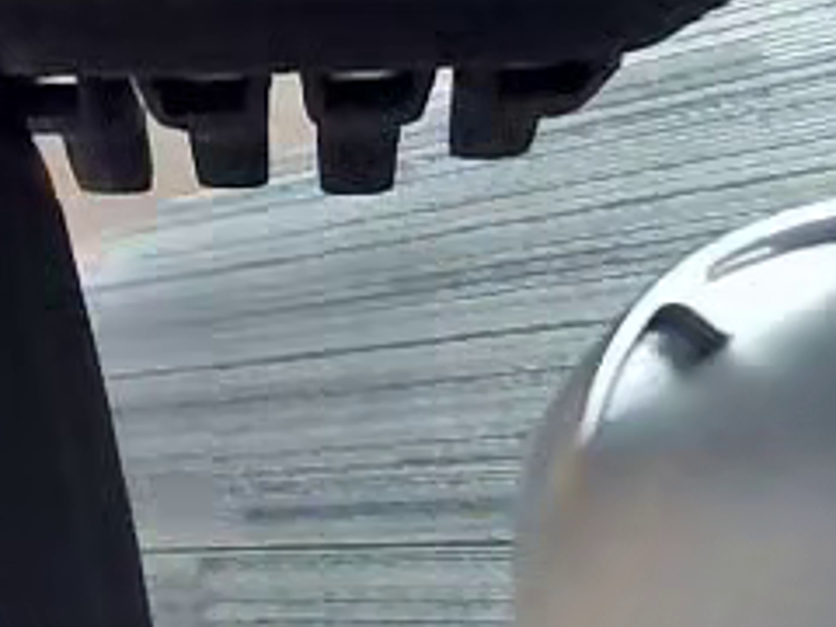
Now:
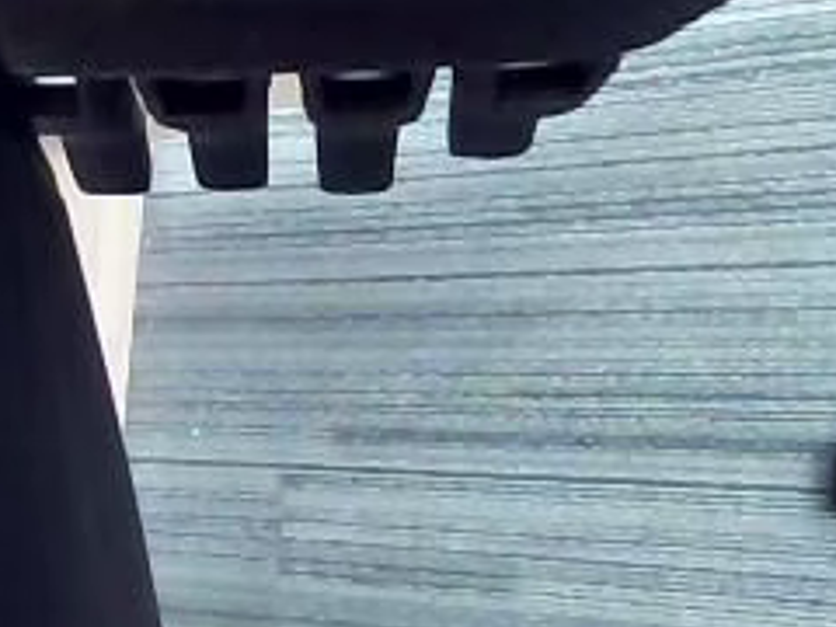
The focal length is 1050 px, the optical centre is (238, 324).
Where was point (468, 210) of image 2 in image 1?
[345, 286]
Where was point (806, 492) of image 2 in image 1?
hidden
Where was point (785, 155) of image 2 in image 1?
[631, 206]
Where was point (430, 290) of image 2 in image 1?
[318, 368]
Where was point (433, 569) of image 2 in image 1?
out of view
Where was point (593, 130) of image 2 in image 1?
[451, 197]
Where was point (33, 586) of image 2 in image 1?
on the gripper
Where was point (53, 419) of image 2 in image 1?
on the gripper
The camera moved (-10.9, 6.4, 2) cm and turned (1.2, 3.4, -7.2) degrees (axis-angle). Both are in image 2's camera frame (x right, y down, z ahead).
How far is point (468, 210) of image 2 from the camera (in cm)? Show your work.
Same point in image 1: (345, 286)
Lens distortion: small
With the camera's turn undone = (345, 286) rotated by (-1.2, -3.4, 7.2) degrees = (285, 318)
Shift in x = 285 − 468 = -183 px
Pixels from centre = 285 − 238 = 47 px
Depth = (focal length × move right − pixels from centre × move ahead) / shift = (1050 × (-10.9) − 47 × 2) / (-183) = (-11445 − 94) / (-183) = -11539 / (-183) = 63.1 cm
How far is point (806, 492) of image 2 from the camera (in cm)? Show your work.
Same point in image 1: hidden, so can't triangulate
Depth by eye ≈ 53.6 cm
